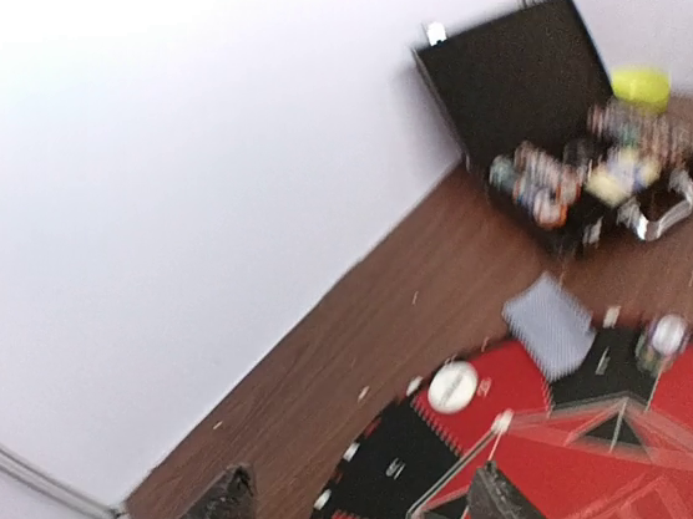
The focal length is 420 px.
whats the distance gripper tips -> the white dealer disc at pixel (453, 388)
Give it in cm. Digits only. 31.9
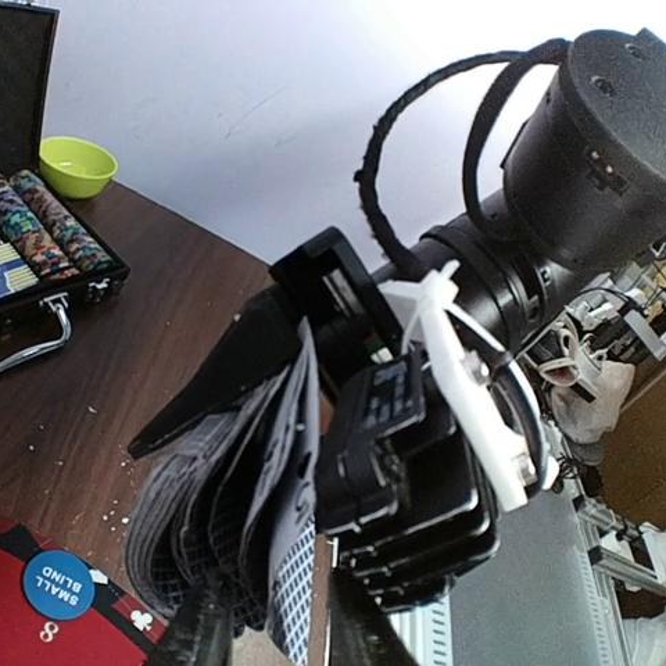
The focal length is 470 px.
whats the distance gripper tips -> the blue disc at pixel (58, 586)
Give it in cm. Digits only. 24.0
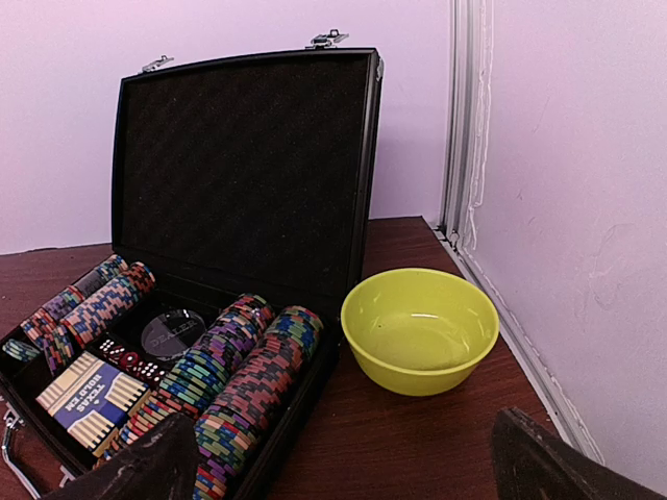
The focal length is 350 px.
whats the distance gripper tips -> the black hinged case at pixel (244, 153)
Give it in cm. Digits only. 25.5
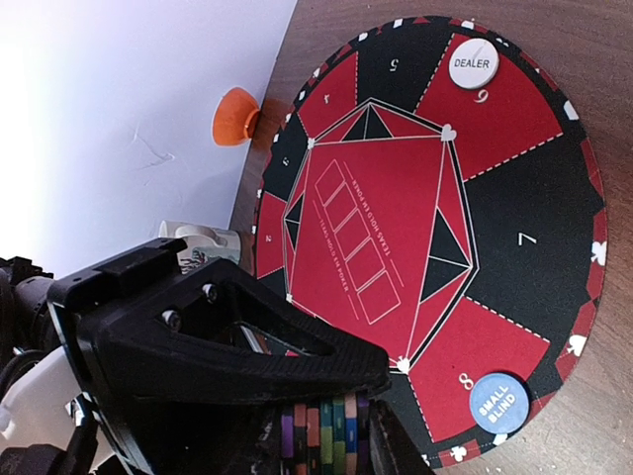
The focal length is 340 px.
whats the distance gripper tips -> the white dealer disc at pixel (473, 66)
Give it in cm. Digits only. 26.9
